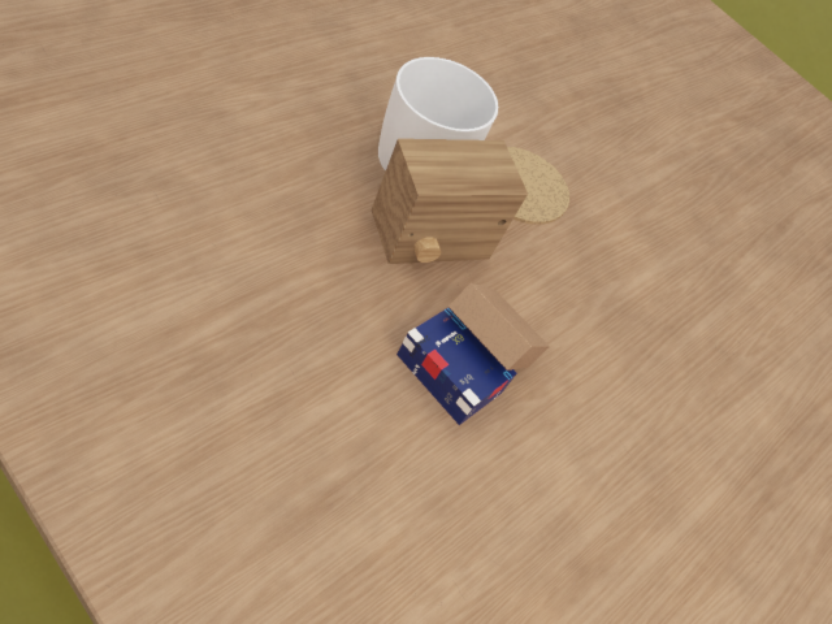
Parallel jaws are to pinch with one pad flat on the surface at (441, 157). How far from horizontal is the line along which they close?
90°

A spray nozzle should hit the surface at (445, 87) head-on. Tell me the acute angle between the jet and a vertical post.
88°

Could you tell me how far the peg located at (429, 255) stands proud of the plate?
1 cm

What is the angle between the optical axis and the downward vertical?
39°

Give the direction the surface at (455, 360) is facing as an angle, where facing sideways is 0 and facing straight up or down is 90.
90°

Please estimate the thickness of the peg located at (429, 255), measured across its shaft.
2 cm

